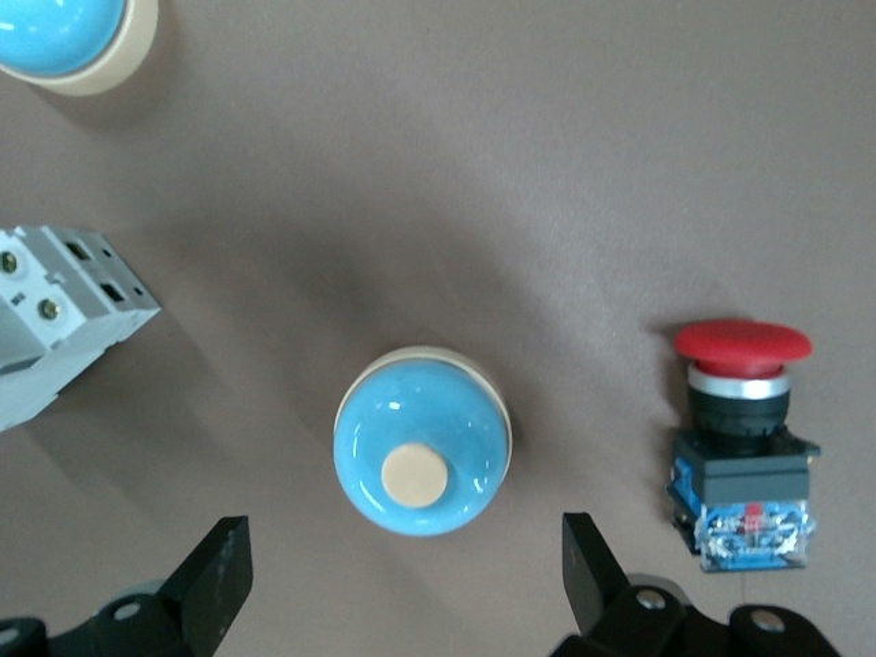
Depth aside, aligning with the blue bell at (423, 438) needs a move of 0 inches to the right and 1 inch up.
